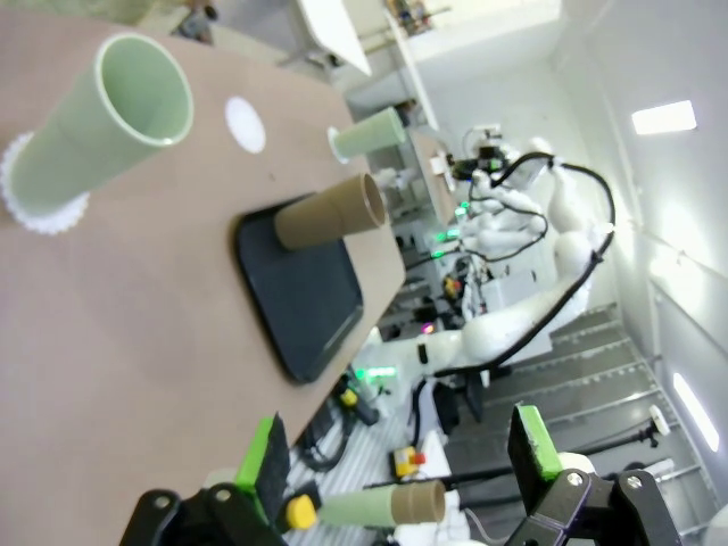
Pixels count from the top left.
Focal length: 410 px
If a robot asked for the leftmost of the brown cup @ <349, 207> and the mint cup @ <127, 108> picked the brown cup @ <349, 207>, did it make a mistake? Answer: Yes
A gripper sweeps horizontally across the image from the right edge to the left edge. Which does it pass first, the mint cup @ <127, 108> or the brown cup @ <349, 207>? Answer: The brown cup
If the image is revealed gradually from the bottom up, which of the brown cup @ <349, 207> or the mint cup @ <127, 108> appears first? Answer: The brown cup
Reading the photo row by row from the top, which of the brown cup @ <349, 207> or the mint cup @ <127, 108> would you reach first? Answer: The mint cup
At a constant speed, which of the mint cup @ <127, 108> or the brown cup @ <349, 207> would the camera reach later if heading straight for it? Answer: The brown cup
